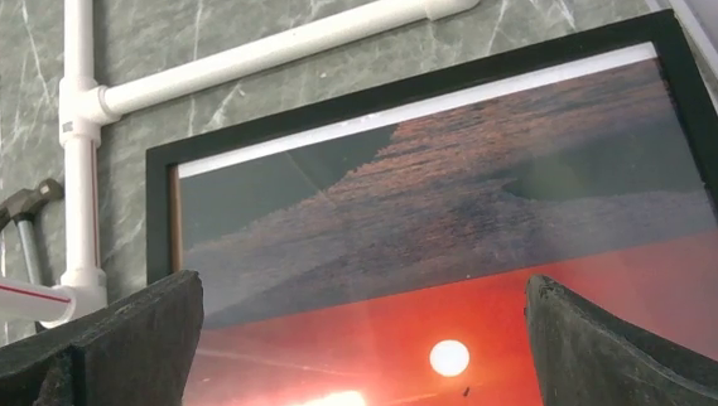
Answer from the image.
Measured from the camera, the surface at column 466, row 315 is 38 cm away.
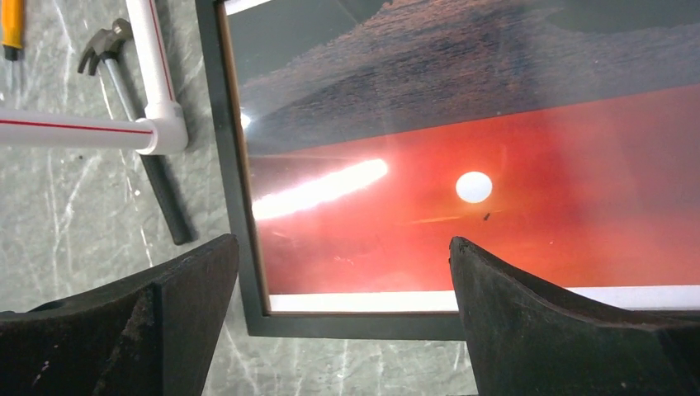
Measured from the camera, the surface at column 673, row 100 is 23 cm away.
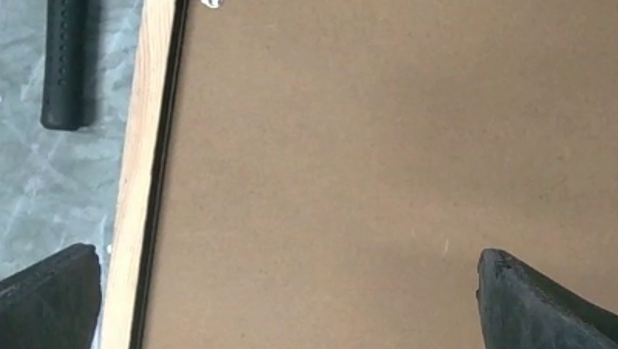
Measured from the camera, the surface at column 139, row 87 is 29 cm away.
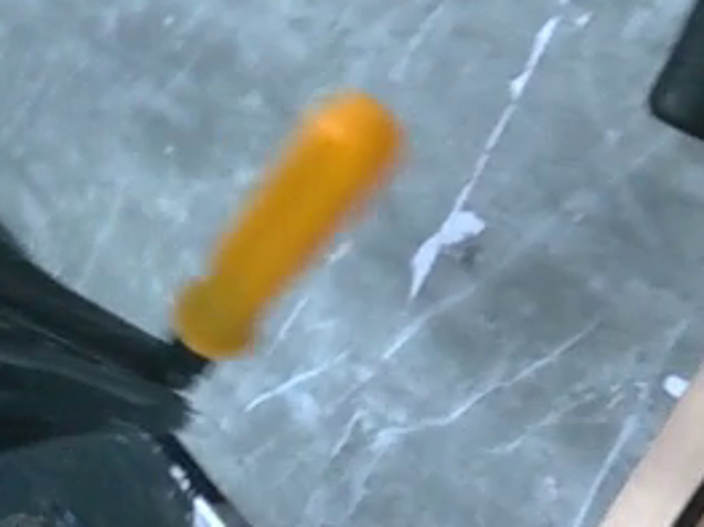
Measured from the camera, the surface at column 426, row 311 is 33 cm away.
